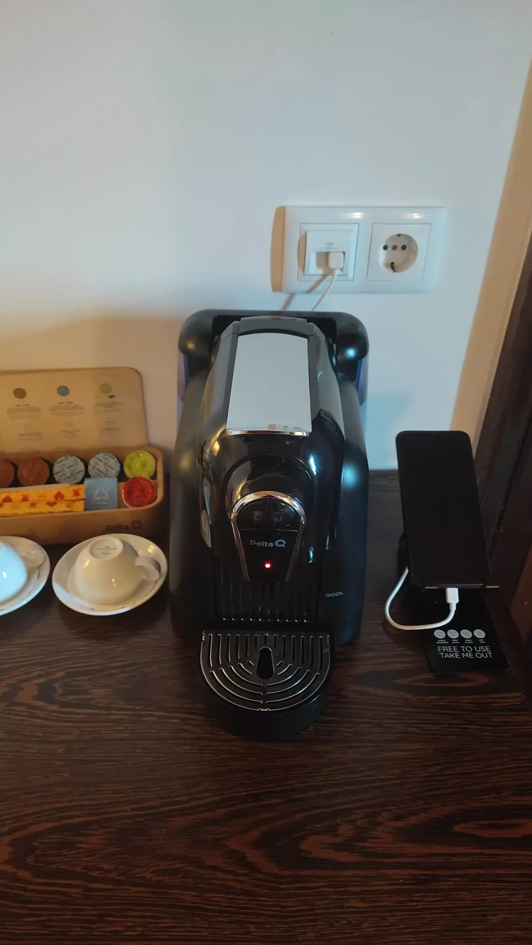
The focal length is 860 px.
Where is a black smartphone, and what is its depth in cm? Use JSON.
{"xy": [441, 509], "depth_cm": 77.3}
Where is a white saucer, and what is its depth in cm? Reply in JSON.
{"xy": [124, 606], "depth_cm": 78.1}
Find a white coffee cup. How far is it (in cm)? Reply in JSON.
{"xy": [111, 571], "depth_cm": 77.3}
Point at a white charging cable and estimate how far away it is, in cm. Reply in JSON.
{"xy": [422, 627], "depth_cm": 77.3}
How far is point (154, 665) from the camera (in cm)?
74.6
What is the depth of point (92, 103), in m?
0.742
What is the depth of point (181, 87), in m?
0.740
